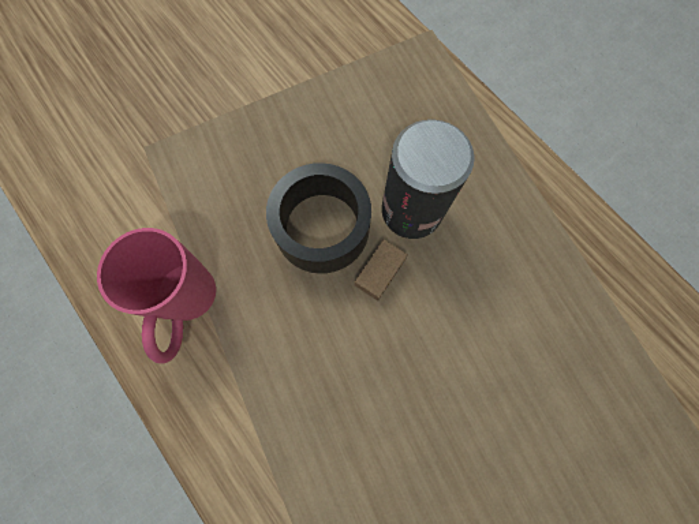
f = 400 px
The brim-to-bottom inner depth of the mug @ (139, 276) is 89mm.
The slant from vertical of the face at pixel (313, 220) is 90°.
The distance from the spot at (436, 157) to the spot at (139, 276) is 287mm.
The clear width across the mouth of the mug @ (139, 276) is 65mm.
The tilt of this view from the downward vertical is 15°.
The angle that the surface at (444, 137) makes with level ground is 0°.
